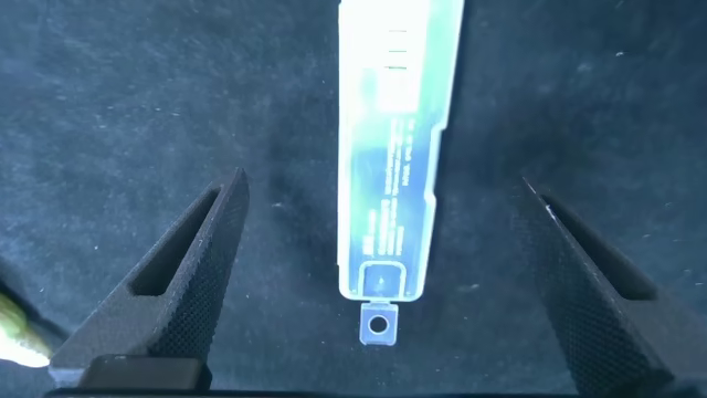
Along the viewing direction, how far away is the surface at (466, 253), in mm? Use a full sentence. The estimated depth of the surface at (466, 253) from the camera is 155 mm.
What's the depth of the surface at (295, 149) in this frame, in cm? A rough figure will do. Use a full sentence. The depth of the surface at (295, 149) is 14 cm.
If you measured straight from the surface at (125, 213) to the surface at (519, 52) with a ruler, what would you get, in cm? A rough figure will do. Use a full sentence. The real-world distance between the surface at (125, 213) and the surface at (519, 52) is approximately 17 cm.
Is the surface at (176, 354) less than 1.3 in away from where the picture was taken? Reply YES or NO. NO
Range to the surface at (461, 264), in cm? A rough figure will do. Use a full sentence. The z-distance from the camera to the surface at (461, 264) is 16 cm.
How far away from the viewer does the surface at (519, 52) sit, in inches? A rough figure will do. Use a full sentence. The surface at (519, 52) lies at roughly 5 in from the camera.
